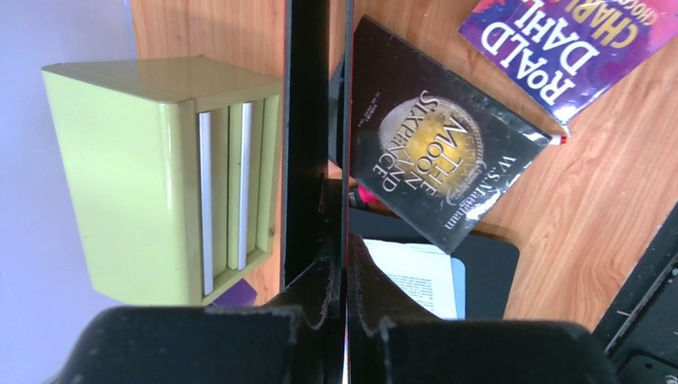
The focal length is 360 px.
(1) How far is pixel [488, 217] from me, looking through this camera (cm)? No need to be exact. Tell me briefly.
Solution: Looking through the camera, pixel [488, 217] is about 39cm away.
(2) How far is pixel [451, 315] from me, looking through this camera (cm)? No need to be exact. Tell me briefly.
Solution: Looking through the camera, pixel [451, 315] is about 43cm away.
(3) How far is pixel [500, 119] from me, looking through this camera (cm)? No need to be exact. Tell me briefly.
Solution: Looking through the camera, pixel [500, 119] is about 32cm away.
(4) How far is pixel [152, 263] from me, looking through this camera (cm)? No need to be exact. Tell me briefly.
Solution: Looking through the camera, pixel [152, 263] is about 40cm away.
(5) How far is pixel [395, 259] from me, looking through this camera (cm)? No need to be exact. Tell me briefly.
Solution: Looking through the camera, pixel [395, 259] is about 43cm away.
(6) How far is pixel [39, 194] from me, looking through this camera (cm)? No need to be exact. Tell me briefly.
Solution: Looking through the camera, pixel [39, 194] is about 52cm away.
